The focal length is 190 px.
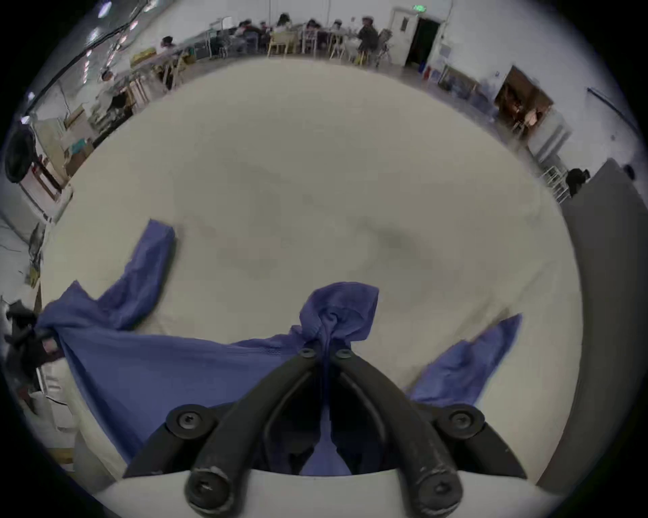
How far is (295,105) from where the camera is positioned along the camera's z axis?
0.371 meters

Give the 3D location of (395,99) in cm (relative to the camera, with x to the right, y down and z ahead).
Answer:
(22.0, -49.3, 42.9)

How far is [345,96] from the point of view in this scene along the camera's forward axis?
1.299ft

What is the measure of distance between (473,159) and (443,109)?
0.309 meters

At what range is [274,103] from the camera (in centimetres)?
36.8

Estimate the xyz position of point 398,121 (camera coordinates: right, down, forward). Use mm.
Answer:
(189, -351, 386)

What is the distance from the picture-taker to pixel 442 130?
40.6 centimetres

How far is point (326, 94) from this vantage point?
390 mm

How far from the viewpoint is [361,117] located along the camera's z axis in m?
0.374

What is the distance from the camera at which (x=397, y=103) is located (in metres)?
0.420

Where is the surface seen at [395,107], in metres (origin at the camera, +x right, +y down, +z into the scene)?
(0.201, -0.430, 0.408)

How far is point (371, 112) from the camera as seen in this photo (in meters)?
0.386

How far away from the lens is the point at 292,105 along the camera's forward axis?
36.9 centimetres
